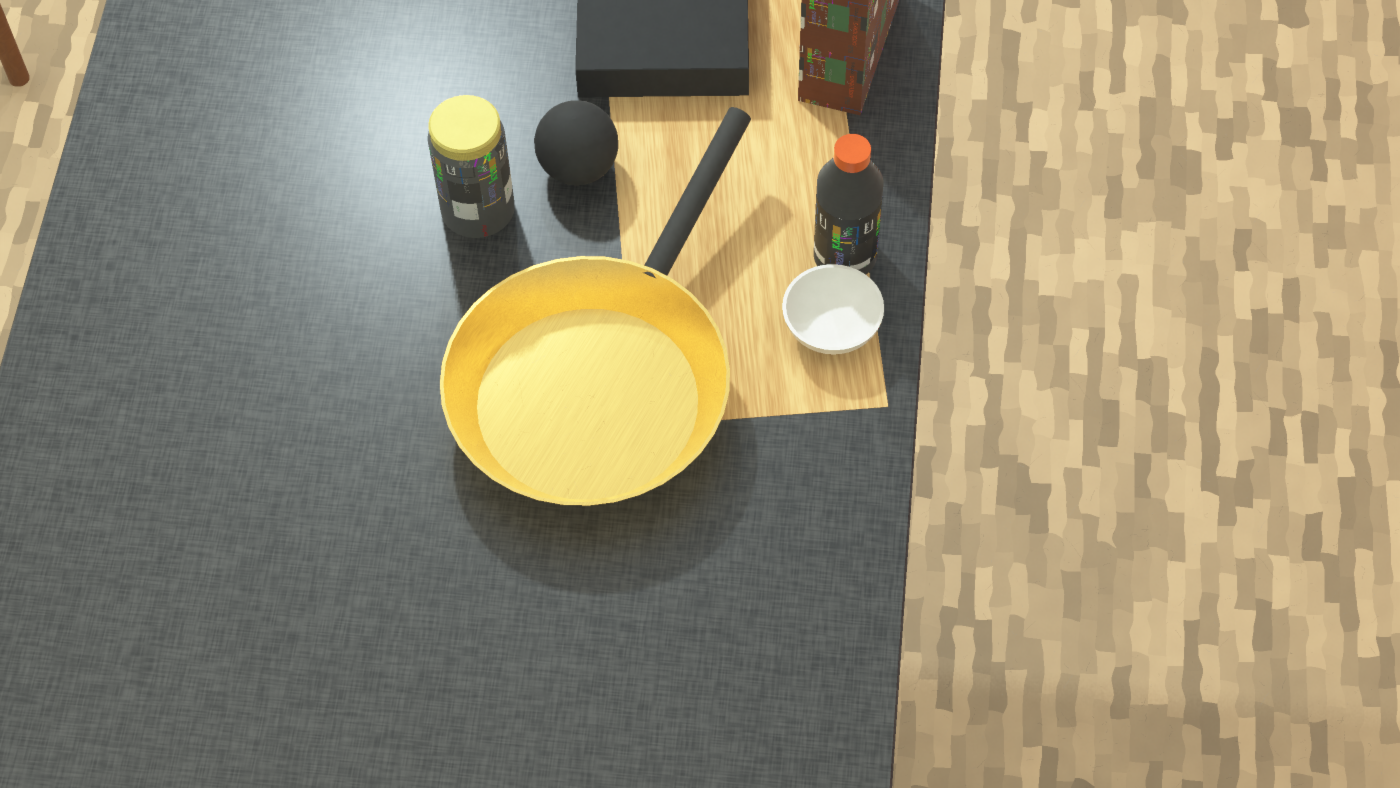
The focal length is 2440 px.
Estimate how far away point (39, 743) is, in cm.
190.7
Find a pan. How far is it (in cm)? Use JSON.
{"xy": [593, 366], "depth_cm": 206.9}
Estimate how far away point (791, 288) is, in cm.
207.7
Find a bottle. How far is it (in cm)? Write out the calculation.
Location: (848, 207)
Edges: (816, 200), (881, 206)
Size in pixels = sqrt((881 - 816)**2 + (206 - 200)**2) = 65 px
True size ~ 5.4 cm
Depth = focal length * true size / size in pixels = 2440 * 5.4 / 65 = 202.7 cm
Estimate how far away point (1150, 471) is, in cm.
297.2
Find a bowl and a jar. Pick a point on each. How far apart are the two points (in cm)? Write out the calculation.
Bowl: at (833, 309), depth ~ 209.5 cm
Jar: at (471, 166), depth ~ 204.6 cm
Offset in the image plane ~ 32.8 cm
Depth offset = 209.5 - 204.6 = 4.9 cm
Distance = sqrt(offset in the image plane**2 + depth offset**2) = sqrt(32.8**2 + 4.9**2) = 33.2 cm
